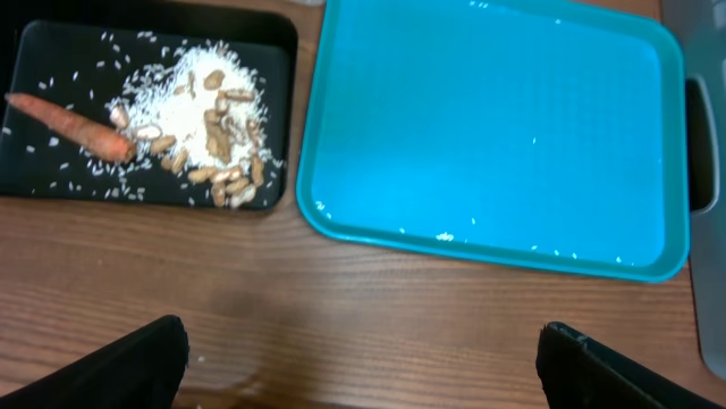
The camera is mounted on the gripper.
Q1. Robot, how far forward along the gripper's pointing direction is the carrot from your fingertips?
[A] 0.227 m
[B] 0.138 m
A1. A

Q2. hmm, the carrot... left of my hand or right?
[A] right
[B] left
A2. B

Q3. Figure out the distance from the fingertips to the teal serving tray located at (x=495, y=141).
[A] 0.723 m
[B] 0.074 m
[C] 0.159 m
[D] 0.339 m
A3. D

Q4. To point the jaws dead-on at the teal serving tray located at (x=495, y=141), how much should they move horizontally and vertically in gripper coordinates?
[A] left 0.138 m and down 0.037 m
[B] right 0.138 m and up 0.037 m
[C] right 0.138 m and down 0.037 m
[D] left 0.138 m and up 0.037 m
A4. C

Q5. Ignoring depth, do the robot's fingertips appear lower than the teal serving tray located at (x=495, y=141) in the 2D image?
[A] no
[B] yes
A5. B

